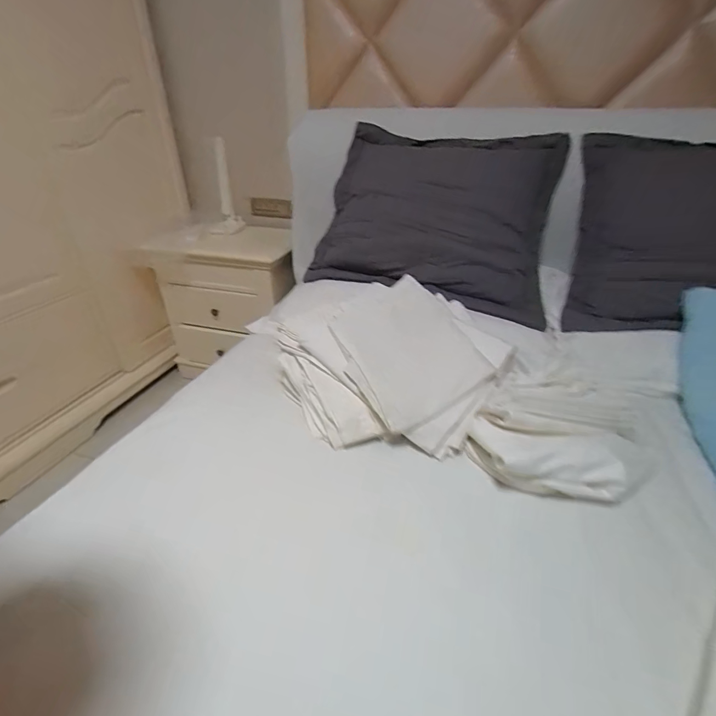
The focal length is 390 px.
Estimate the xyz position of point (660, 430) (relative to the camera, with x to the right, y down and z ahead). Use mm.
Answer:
(546, 131, 700)

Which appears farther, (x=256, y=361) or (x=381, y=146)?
(x=381, y=146)

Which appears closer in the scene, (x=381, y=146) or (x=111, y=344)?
(x=381, y=146)

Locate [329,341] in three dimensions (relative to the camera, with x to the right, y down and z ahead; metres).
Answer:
(-0.054, -0.032, 0.738)

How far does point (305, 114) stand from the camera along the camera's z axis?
1.408m

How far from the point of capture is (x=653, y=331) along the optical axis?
0.866m

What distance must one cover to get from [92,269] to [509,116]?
59.25 inches

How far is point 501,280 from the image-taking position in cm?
96.5

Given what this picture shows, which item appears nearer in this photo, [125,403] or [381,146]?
[381,146]

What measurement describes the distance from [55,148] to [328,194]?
3.032 feet

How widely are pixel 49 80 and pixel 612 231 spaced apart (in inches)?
68.43

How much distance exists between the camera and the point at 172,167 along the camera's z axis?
5.364 ft

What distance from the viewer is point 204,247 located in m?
1.486

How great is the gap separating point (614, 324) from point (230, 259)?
48.24 inches

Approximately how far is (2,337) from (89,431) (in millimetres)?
462

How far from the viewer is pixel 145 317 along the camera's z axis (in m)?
1.653

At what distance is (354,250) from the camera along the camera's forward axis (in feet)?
3.552

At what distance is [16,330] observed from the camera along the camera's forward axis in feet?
4.495

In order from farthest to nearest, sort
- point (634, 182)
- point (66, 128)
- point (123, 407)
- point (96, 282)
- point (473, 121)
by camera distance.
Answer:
point (123, 407), point (96, 282), point (66, 128), point (473, 121), point (634, 182)

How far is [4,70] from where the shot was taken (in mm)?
1140

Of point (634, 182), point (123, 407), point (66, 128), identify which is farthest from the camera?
point (123, 407)

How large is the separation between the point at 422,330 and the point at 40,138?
1414 millimetres

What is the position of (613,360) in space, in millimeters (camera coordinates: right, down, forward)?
(565, 5, 860)
